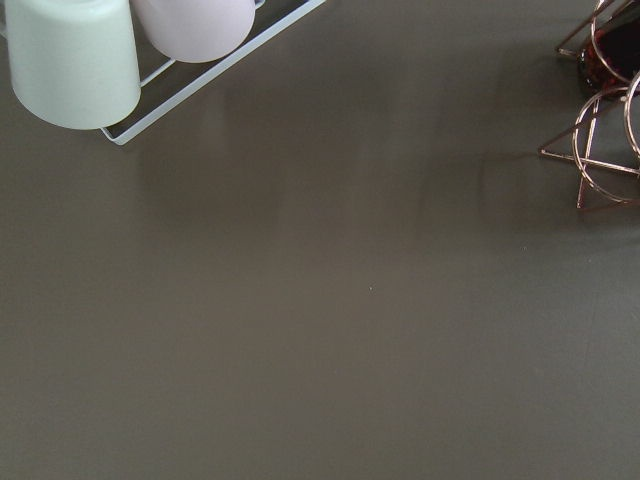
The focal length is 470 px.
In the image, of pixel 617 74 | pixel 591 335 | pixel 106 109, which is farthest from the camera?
pixel 591 335

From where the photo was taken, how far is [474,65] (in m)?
0.395

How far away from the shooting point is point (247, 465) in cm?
36.9

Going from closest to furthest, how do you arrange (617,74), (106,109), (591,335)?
(106,109)
(617,74)
(591,335)

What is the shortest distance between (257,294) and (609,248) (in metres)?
0.294

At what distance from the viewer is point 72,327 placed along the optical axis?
14.73 inches

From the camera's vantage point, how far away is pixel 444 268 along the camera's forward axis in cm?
38.2

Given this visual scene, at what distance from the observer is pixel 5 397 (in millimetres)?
370

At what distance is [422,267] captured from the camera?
0.382m

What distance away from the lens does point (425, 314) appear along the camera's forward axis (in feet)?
1.245

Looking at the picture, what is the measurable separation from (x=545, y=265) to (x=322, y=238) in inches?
7.31

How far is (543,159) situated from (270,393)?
0.974ft

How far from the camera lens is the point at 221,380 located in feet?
1.224

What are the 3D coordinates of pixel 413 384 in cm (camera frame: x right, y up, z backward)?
(7.5, -11.4, -37.5)

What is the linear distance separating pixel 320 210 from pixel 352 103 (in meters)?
0.094

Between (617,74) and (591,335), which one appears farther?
(591,335)

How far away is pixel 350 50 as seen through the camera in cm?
39.4

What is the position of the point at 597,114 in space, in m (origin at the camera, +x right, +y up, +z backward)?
(0.230, 0.107, -0.385)

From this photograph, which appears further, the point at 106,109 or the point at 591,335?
the point at 591,335

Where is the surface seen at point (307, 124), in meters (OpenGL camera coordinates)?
(-0.011, 0.099, -0.389)

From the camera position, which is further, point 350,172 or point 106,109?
point 350,172

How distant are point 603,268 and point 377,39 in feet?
0.883

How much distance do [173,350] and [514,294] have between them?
28.1cm
